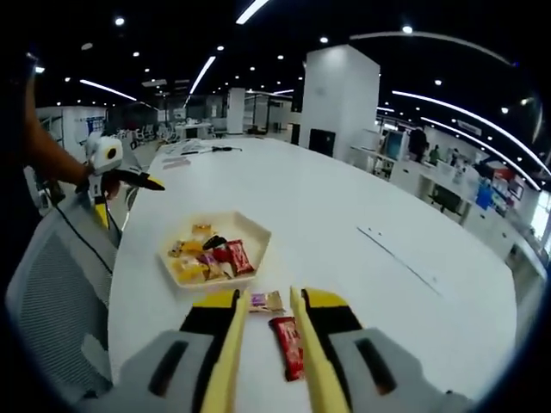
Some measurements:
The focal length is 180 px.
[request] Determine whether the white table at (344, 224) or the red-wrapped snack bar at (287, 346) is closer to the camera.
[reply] That would be the red-wrapped snack bar.
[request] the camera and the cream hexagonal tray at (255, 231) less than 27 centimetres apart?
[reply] no
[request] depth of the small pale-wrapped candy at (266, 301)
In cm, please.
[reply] Close to 23.2 centimetres.
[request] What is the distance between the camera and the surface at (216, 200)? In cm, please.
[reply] Estimated at 52.2 centimetres.
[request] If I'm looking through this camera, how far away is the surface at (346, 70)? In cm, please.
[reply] Looks like 202.5 centimetres.
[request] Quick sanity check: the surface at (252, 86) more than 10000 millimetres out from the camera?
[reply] no
